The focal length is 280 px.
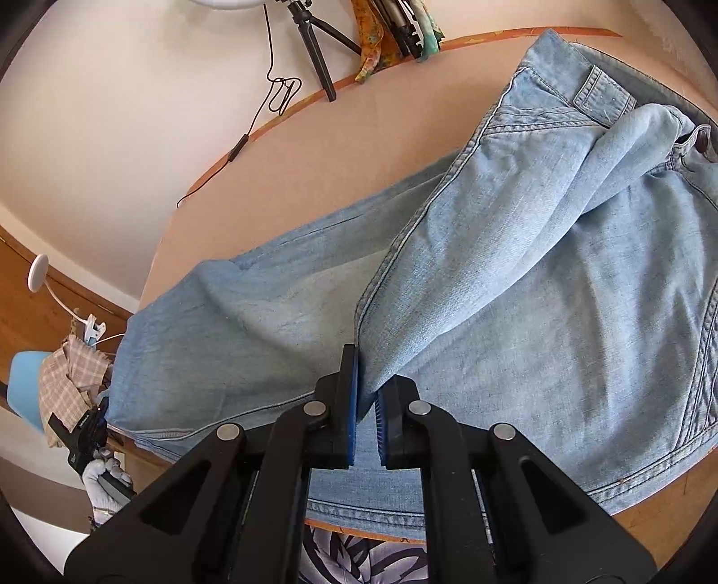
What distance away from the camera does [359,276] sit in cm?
18.5

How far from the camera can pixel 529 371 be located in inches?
4.47

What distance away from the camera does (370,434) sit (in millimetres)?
137

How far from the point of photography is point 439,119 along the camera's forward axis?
24.4 centimetres

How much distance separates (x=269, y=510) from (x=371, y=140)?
12.34 inches

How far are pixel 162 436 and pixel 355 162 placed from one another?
36.1cm

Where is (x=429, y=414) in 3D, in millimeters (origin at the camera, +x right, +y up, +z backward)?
(20, -38, -74)

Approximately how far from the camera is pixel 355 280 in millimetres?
186

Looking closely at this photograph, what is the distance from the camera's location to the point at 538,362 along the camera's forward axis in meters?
0.113

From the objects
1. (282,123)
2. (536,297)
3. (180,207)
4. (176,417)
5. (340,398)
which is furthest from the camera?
(180,207)

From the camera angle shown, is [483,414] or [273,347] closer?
[483,414]

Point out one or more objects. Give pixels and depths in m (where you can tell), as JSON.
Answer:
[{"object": "pants", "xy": [516, 270]}, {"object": "peach-coloured table", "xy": [314, 148], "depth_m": 0.332}]

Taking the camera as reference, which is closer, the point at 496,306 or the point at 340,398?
the point at 340,398

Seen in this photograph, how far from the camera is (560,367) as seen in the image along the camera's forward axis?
106 mm

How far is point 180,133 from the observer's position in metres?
0.501

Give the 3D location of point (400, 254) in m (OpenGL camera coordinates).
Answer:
(0.018, 0.014, -0.128)

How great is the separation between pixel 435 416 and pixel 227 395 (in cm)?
19.1

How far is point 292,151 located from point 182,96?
381 millimetres
